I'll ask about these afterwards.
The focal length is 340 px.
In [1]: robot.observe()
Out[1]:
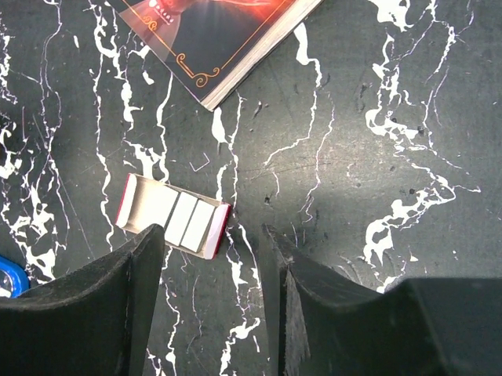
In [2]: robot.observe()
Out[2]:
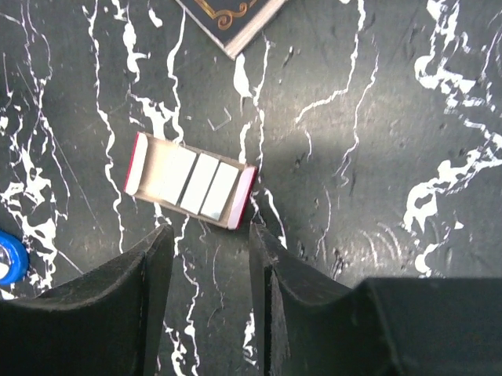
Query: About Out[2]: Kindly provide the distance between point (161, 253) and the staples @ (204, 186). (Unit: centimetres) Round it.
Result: 9 centimetres
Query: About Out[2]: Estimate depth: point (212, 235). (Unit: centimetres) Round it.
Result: 21 centimetres
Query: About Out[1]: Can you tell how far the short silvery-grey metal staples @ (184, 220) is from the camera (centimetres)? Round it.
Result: 23 centimetres
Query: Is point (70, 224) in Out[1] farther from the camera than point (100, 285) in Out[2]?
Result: yes
